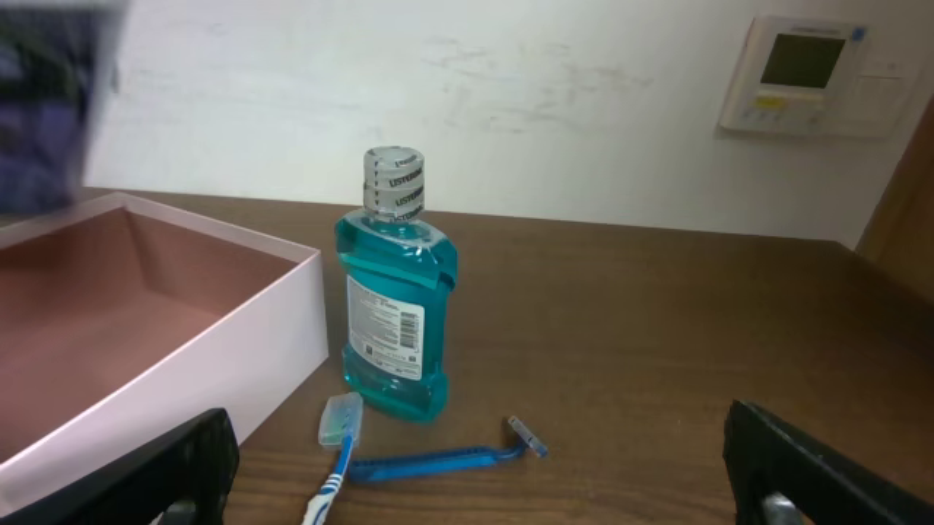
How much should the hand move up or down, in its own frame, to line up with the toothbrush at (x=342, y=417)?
Down by 0.145m.
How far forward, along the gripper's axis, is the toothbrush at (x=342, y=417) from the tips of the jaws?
0.160m.
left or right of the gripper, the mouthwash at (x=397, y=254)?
Left.
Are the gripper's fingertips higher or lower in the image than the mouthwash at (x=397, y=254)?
Lower.
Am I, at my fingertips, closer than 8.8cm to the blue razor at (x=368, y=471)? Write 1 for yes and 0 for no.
0
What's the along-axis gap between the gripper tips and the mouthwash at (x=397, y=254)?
0.160m.
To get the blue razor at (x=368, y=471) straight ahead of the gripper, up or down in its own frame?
Down.
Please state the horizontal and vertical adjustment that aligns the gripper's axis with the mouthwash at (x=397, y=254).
Left by 0.036m, then down by 0.031m.
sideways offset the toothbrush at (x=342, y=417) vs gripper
Left by 0.078m.
